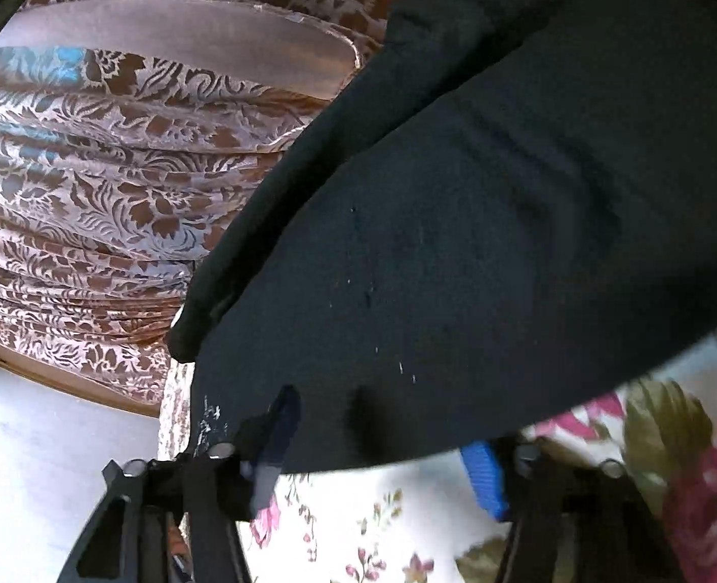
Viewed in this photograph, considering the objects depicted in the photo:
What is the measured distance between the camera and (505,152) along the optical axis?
113 mm

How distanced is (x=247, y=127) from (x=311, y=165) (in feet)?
0.78

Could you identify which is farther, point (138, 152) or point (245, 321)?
point (138, 152)

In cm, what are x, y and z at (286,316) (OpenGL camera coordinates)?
(-5.1, -1.7, -21.7)

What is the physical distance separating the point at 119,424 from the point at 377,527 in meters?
2.07

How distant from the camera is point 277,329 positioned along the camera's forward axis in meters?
0.22

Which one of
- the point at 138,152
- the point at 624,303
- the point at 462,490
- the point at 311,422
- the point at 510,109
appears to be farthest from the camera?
the point at 138,152

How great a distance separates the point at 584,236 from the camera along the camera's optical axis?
7.9 cm

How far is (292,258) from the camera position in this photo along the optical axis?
0.24 m

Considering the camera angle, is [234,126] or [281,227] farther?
[234,126]

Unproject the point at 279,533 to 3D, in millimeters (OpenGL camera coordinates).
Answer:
(-53, -153, -150)

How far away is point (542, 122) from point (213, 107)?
42.8cm

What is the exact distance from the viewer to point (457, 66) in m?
0.15

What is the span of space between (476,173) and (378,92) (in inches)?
4.37

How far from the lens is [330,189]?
0.22 m

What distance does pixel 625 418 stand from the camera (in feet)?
0.18

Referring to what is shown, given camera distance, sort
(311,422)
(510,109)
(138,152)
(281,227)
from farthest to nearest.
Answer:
(138,152) > (281,227) > (311,422) > (510,109)

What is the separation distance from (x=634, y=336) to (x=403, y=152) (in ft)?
0.49

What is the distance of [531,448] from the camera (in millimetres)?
71

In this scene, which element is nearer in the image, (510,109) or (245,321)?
(510,109)

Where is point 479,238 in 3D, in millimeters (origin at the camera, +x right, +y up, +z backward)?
(46, 21, -113)

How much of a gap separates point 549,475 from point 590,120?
0.13 metres

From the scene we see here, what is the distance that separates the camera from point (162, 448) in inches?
28.38
